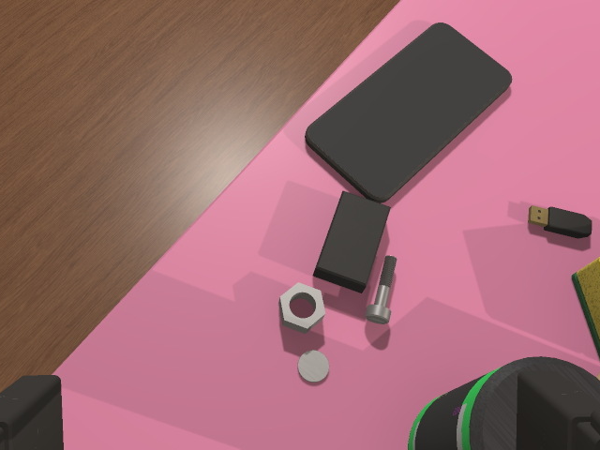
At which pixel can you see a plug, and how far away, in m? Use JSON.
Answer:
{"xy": [561, 221], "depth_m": 0.419}

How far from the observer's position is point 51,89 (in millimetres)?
1291

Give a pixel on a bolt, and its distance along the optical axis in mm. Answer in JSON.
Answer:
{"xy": [382, 293], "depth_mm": 383}

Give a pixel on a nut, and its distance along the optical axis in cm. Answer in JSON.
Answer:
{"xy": [305, 294], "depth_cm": 38.0}

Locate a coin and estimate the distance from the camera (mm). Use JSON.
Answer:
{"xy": [313, 366], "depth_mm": 370}

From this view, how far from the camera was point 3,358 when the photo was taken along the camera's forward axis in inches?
41.76

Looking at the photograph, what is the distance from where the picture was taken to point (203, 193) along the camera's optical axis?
1228 millimetres

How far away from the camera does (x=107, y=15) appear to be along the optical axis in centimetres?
138.4

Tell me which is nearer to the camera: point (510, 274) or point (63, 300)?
point (510, 274)

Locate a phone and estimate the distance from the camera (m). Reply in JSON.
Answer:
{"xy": [407, 112], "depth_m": 0.444}

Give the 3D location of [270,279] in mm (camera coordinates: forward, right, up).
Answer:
(391, -19, -35)

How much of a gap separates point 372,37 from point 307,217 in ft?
0.540

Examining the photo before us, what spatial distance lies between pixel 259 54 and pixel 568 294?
1.098 meters

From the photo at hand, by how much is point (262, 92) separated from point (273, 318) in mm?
1023

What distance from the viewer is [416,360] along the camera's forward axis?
1.245 ft

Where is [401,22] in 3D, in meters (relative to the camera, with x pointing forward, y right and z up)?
(0.489, 0.081, 0.162)

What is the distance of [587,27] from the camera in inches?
19.89

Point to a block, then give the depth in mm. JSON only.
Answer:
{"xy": [352, 242], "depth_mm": 388}

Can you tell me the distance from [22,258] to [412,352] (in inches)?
37.82

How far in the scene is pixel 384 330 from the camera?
1.264 ft

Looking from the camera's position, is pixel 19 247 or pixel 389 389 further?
pixel 19 247

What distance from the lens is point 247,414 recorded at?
357 mm

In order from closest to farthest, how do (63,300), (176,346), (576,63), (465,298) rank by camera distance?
(176,346)
(465,298)
(576,63)
(63,300)
